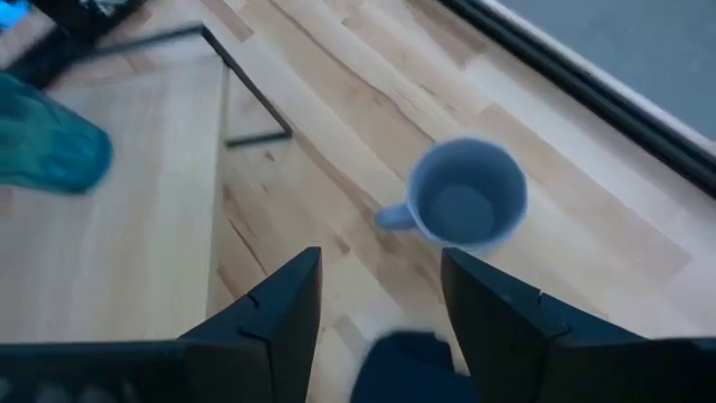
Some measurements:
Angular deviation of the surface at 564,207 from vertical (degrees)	90
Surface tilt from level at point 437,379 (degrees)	12
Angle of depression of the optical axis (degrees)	69
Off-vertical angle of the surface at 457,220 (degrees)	82
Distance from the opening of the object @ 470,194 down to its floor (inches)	3.5
